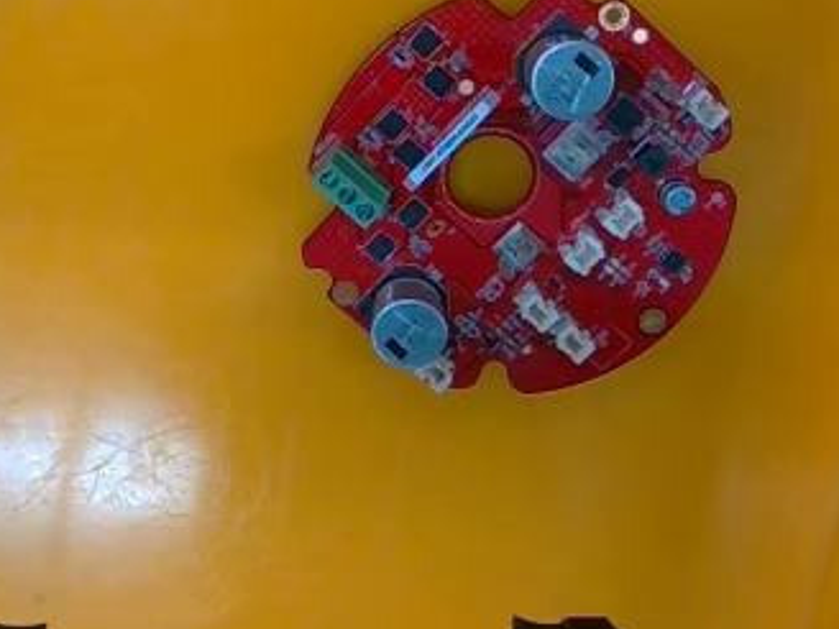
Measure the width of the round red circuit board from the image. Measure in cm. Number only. 8.8
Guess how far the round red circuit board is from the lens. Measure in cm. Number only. 22.6
